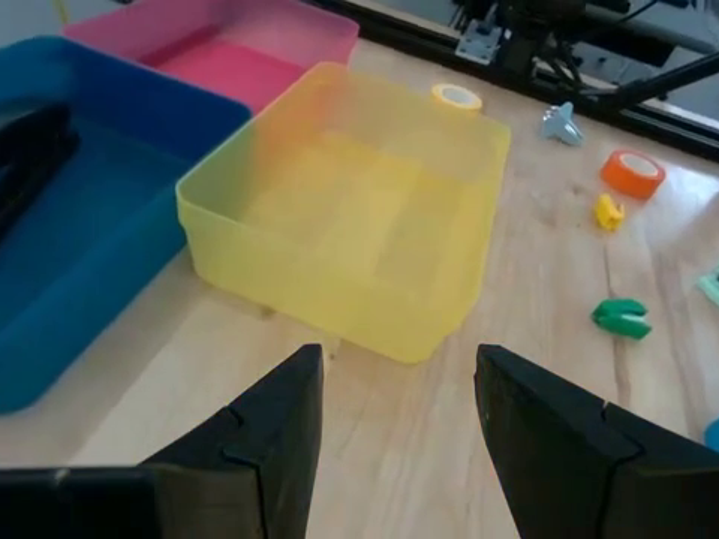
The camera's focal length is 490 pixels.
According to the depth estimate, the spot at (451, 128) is 449mm from the camera.
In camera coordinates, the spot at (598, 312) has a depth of 373mm.
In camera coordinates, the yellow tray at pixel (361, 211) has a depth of 408mm.
